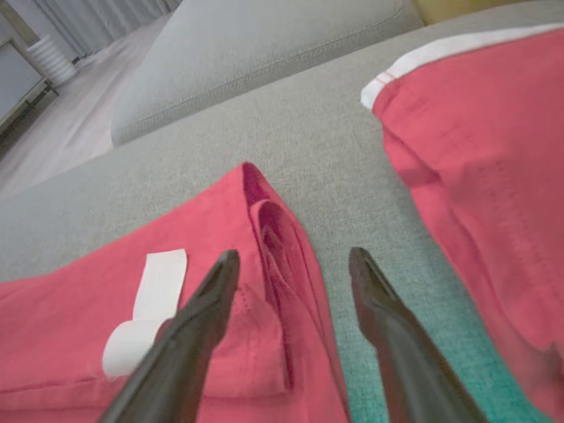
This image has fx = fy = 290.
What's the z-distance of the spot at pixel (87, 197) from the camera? 26.2 cm
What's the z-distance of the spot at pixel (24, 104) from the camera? 226.4 cm
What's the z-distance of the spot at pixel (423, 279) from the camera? 11.5 cm
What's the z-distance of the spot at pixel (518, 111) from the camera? 9.6 cm
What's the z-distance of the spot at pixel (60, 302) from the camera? 14.6 cm
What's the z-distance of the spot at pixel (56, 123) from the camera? 199.4 cm
